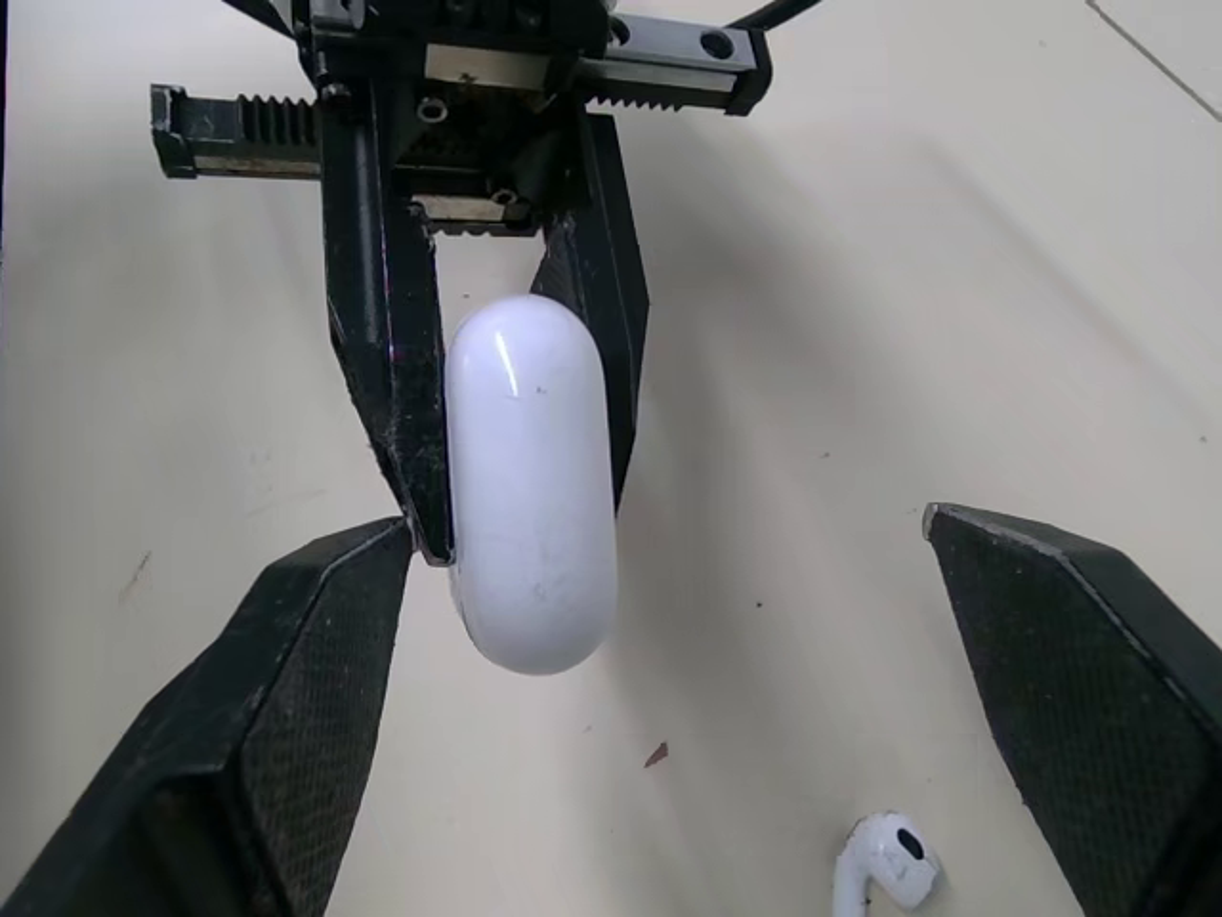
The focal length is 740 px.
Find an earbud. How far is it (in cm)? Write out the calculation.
Location: (888, 854)
Opposite edges: (837, 864), (938, 864)
Size in the image = 938 - 837 = 101 px
Real size: about 2.0 cm
Distance from the camera = focal length * real size / size in the image = 740 * 2.0 / 101 = 14.7 cm
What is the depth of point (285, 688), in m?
0.063
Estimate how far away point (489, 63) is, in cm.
11.7
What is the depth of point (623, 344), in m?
0.114
